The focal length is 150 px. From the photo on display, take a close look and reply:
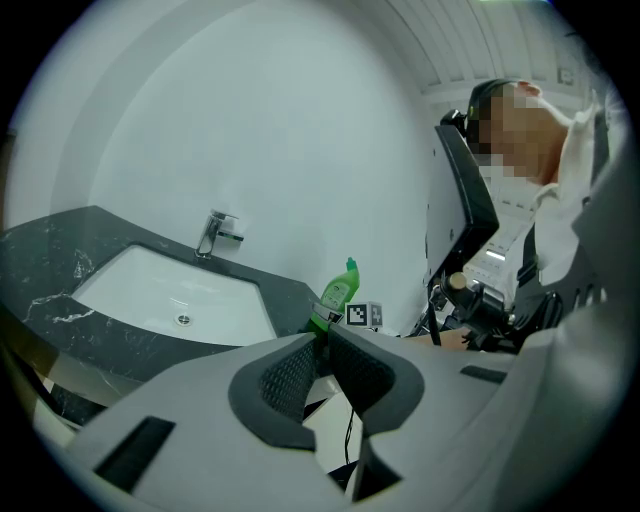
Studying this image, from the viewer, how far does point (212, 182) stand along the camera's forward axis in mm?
443

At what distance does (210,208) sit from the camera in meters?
0.47

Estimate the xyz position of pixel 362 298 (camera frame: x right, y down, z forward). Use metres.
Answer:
(0.334, 0.369, 1.189)

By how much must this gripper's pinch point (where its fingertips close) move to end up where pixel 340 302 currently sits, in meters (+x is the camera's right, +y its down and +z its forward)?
(0.047, 0.090, 0.318)

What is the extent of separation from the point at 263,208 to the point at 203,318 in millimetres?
454

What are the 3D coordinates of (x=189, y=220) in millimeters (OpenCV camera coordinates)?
(-480, -121, 440)

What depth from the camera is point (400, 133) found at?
0.83 m

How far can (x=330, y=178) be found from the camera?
27.11 inches

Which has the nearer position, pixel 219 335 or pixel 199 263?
pixel 219 335

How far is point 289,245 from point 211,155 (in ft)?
1.60

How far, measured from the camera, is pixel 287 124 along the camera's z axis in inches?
19.52

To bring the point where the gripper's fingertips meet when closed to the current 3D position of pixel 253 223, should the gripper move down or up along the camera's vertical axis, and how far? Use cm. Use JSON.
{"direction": "up", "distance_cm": 17.7}

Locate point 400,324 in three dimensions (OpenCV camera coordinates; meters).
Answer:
(1.253, 1.132, 2.123)

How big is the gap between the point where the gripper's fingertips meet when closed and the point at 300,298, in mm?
507

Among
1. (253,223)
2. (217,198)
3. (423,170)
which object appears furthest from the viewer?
(423,170)

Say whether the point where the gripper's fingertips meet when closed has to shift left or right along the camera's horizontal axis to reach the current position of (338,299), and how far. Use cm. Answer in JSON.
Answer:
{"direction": "right", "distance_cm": 4.1}

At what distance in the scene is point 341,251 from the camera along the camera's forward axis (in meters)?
0.89

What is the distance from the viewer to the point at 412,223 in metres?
1.25

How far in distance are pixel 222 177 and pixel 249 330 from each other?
1.686 feet

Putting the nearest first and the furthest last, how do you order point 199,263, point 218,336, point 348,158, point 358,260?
point 218,336 → point 199,263 → point 348,158 → point 358,260

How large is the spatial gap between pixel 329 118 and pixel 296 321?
0.85 m

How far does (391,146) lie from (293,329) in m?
1.15

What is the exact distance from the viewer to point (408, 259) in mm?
1432

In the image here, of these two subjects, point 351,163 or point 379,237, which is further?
point 379,237

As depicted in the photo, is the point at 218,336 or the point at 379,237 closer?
the point at 218,336

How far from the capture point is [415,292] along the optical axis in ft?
6.42

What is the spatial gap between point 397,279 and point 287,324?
1.37 meters
